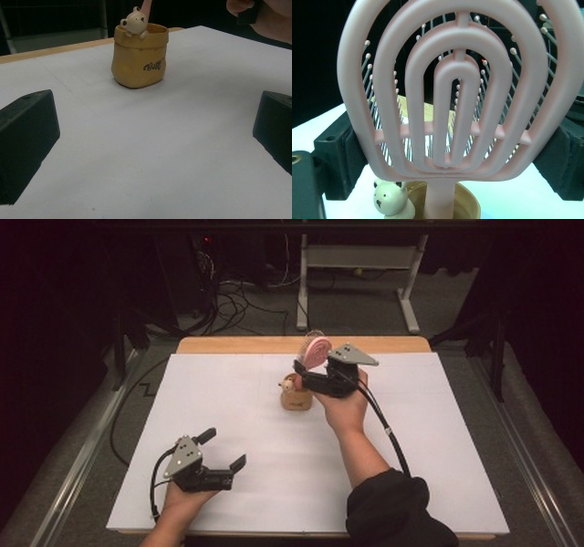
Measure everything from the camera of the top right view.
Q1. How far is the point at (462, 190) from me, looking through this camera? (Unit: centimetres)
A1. 17.6 centimetres

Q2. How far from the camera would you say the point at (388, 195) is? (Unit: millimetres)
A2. 144 millimetres

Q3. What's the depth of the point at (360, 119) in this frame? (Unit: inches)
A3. 2.8 inches

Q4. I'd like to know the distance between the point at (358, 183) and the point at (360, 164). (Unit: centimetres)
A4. 22.9 centimetres

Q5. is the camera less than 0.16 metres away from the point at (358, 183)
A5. No

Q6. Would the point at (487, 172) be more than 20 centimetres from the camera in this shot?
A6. No

